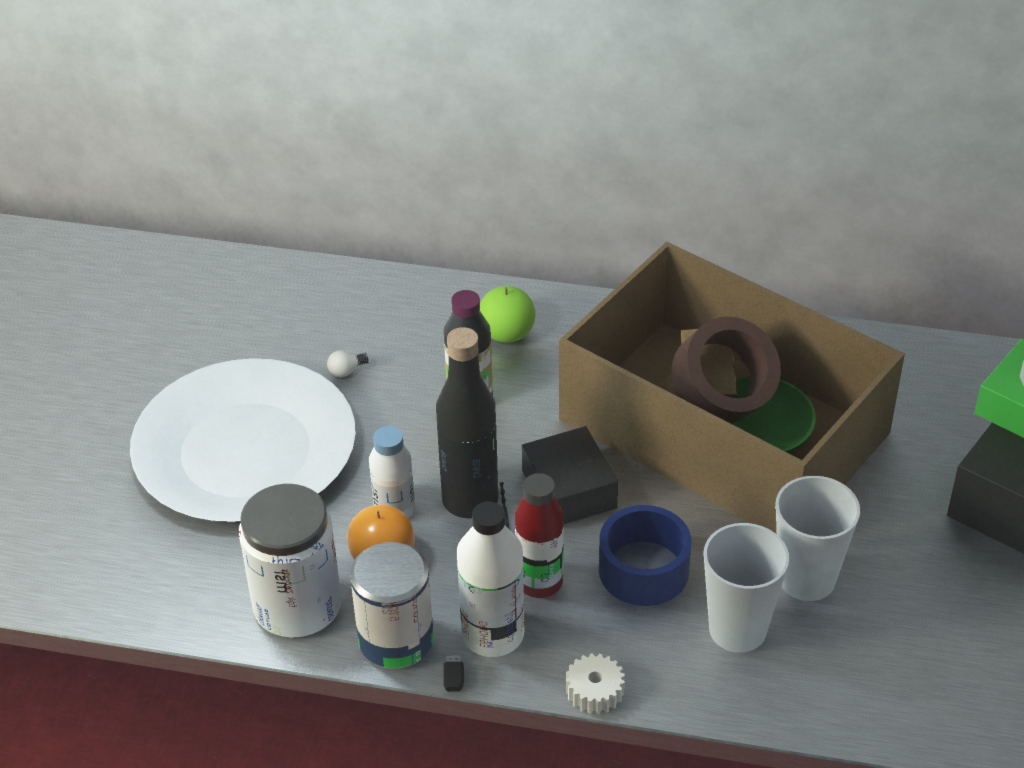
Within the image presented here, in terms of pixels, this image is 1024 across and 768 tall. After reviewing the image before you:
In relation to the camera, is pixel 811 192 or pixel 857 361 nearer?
pixel 857 361

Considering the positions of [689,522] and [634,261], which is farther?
[634,261]

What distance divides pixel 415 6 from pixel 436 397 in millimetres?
488

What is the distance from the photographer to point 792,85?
216.5 cm

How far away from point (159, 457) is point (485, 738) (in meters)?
0.702

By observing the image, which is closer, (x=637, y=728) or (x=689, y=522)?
(x=637, y=728)

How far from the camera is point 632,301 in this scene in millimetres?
2031

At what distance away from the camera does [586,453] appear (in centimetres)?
192.8

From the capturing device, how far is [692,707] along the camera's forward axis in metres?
1.750

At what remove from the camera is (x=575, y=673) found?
1.756 meters

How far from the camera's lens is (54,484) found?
1968 millimetres

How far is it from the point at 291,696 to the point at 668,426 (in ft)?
2.766

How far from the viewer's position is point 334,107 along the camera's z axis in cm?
232.7

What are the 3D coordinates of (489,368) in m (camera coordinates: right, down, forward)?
(-0.024, -0.017, 2.004)

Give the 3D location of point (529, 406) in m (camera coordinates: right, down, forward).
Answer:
(0.019, 0.025, 2.039)

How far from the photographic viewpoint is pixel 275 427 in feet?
6.616

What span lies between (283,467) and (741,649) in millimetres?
530
